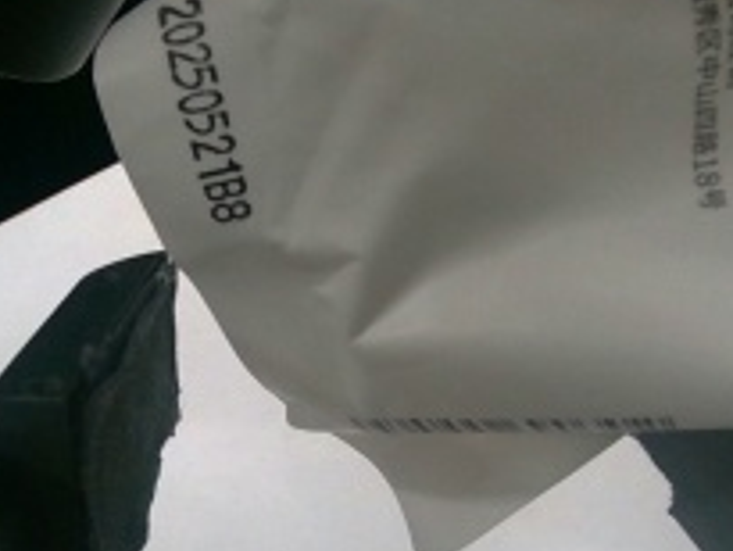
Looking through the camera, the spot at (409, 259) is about 8.1 cm away.
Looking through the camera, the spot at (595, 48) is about 7.2 cm away.
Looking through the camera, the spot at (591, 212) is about 7.9 cm away.
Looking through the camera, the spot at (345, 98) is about 7.6 cm away.
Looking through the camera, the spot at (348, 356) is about 8.5 cm away.
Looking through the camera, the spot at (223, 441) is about 24.7 cm away.
